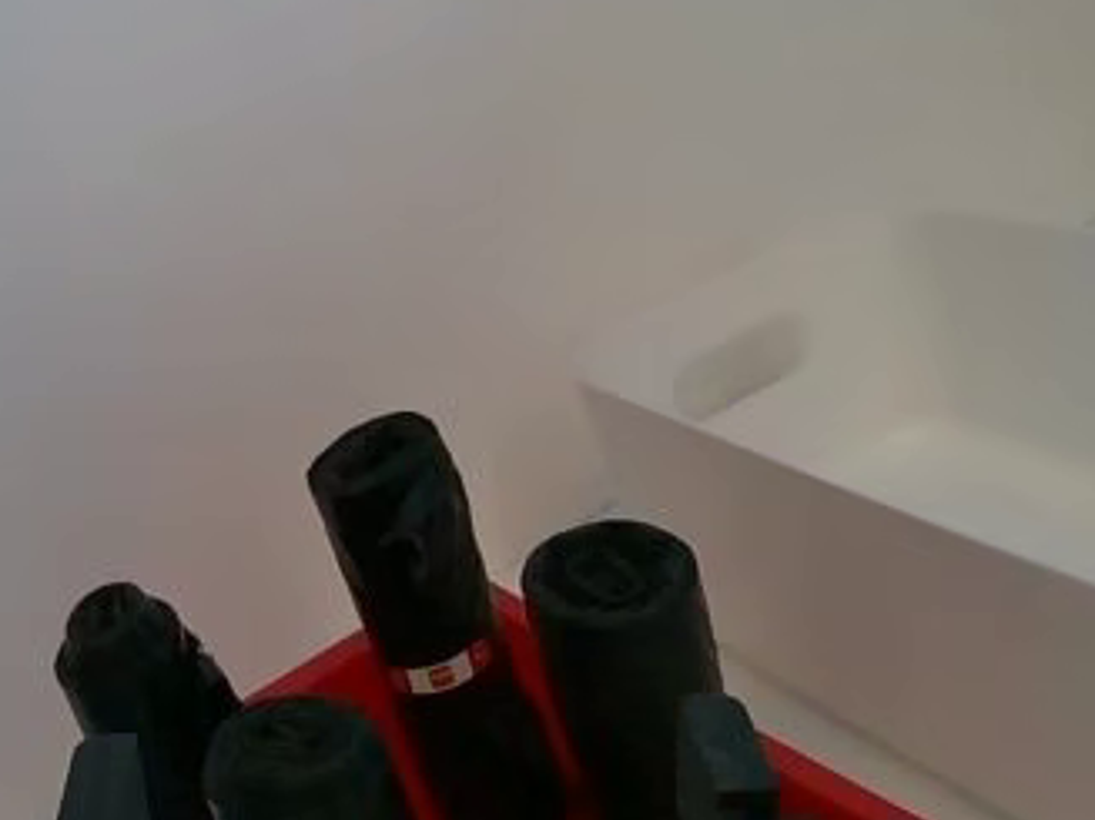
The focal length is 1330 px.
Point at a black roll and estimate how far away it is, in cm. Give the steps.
Pixel: (386, 486)
Edge pixels: (386, 662), (493, 622)
Apparent size = √((493 - 386)² + (662 - 622)²) = 114 px
Real size ≈ 3.6 cm
Depth = focal length · real size / apparent size = 1330 · 3.6 / 114 = 42.0 cm
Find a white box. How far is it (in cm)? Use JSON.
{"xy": [1056, 497], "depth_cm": 55.0}
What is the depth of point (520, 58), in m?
0.588
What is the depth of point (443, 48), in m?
0.570
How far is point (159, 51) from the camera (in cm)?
50.9
